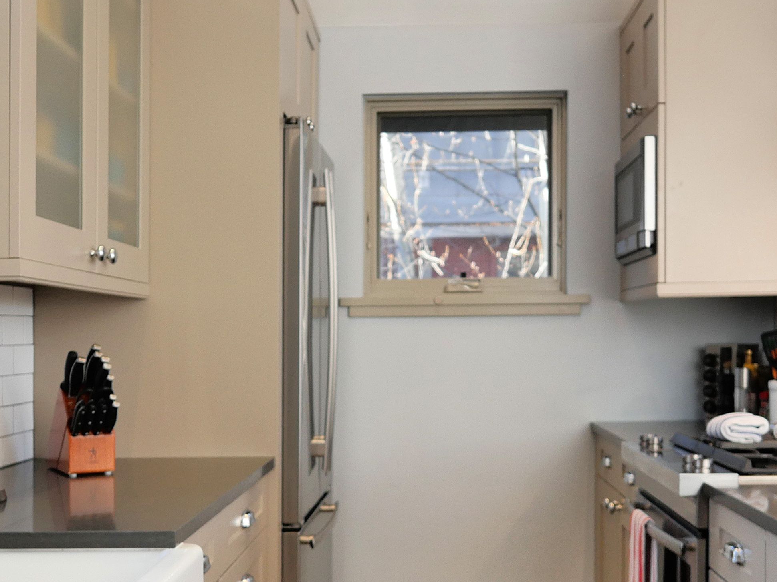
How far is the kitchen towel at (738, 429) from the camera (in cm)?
325.2
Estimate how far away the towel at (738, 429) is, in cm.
325.2
